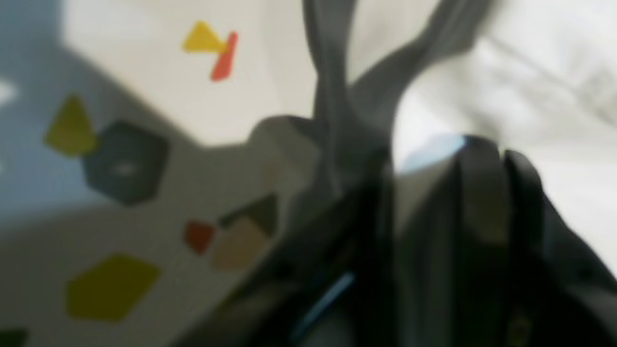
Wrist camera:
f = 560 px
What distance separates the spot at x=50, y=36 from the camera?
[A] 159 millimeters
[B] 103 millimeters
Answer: [B] 103 millimeters
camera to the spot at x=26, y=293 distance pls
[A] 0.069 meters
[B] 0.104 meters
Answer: [B] 0.104 meters
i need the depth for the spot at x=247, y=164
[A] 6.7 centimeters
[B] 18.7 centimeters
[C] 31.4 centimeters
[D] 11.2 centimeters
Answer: [D] 11.2 centimeters
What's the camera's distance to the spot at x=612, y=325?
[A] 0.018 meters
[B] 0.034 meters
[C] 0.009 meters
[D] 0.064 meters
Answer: [D] 0.064 meters
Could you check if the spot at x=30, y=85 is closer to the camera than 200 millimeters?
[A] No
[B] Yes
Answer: [B] Yes
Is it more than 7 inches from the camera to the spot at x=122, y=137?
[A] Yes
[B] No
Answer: [B] No
